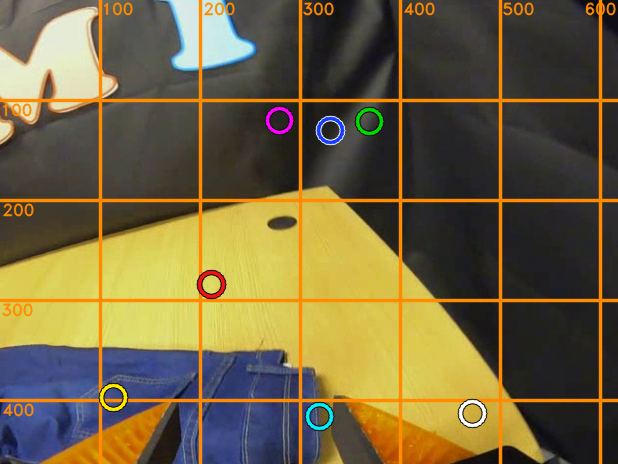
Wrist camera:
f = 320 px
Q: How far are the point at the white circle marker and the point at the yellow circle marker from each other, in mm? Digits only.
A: 345
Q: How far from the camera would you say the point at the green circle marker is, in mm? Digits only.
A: 675
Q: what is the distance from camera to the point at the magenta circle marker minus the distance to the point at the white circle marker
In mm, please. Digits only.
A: 388
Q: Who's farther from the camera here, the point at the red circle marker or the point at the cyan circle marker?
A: point at the red circle marker
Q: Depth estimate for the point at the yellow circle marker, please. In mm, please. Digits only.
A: 226
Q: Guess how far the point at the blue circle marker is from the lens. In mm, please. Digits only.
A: 661
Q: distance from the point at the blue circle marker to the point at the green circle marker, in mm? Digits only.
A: 98
